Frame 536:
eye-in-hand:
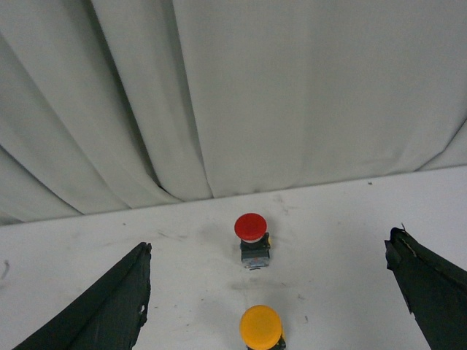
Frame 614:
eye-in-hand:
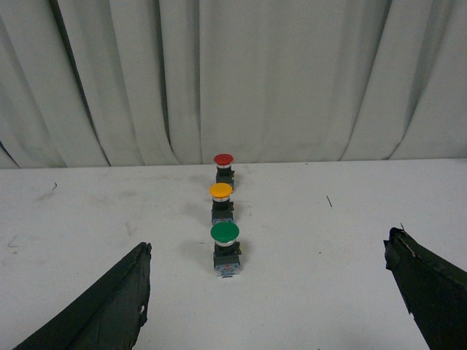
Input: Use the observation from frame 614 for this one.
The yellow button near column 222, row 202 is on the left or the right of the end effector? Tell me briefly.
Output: Left, that's it.
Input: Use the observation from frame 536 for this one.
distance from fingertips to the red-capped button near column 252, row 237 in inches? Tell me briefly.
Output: About 9.3 inches.
